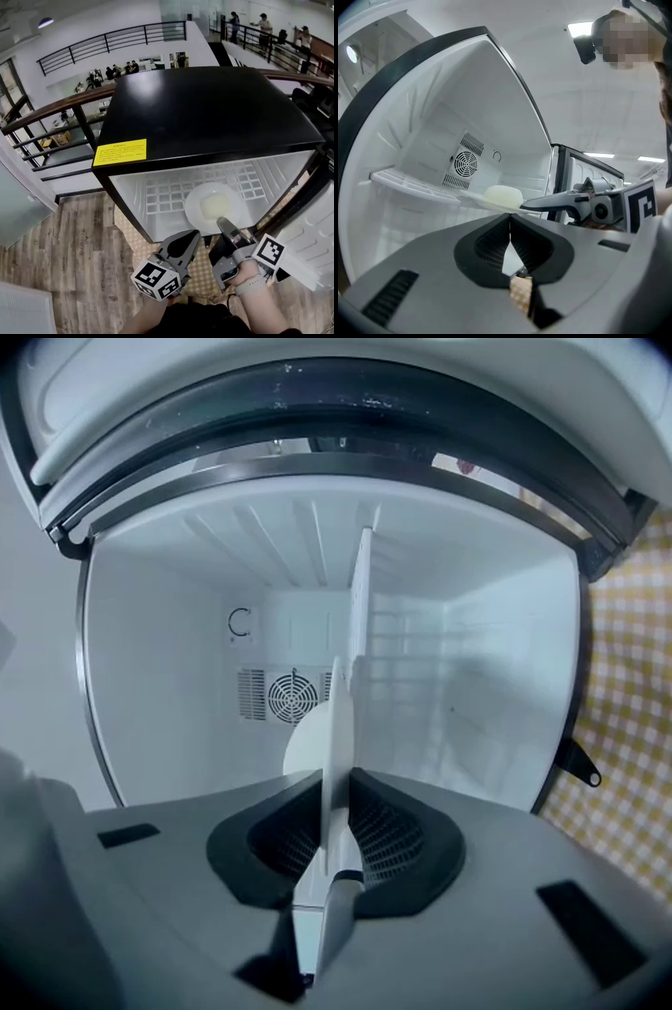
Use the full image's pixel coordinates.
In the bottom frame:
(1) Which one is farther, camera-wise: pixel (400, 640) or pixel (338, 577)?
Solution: pixel (400, 640)
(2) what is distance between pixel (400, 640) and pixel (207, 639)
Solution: 0.302 m
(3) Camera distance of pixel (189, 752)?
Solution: 0.244 m
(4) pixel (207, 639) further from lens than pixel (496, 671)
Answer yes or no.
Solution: yes
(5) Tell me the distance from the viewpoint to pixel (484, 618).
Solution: 0.209 m
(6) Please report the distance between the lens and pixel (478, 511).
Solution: 0.086 m
